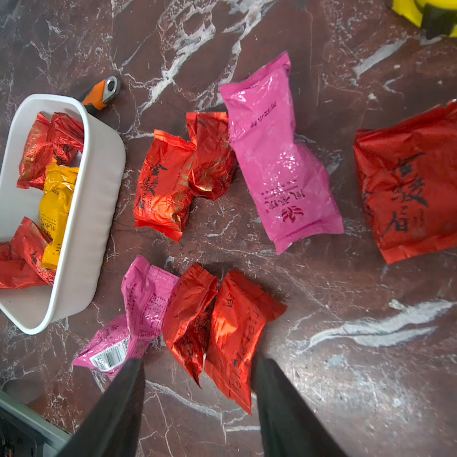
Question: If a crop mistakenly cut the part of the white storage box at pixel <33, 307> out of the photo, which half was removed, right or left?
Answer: left

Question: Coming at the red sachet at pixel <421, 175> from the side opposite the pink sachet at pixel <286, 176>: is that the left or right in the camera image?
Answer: right

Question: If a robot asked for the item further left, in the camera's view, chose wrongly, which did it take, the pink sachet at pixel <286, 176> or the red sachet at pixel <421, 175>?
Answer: the red sachet

